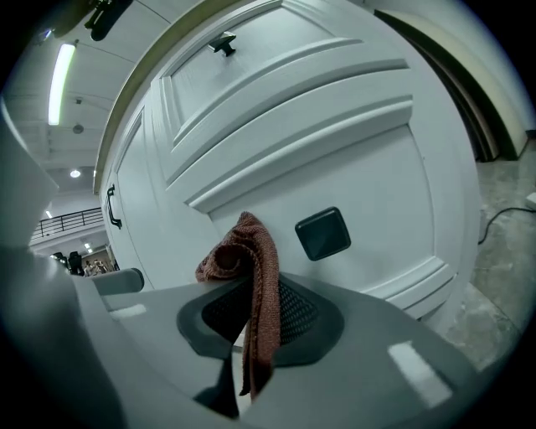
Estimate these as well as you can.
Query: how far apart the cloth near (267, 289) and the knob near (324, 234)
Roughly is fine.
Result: 6 cm
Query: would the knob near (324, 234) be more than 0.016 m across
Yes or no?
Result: yes
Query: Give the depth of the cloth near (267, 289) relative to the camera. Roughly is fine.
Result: 8 cm
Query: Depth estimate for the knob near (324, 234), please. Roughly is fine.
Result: 8 cm
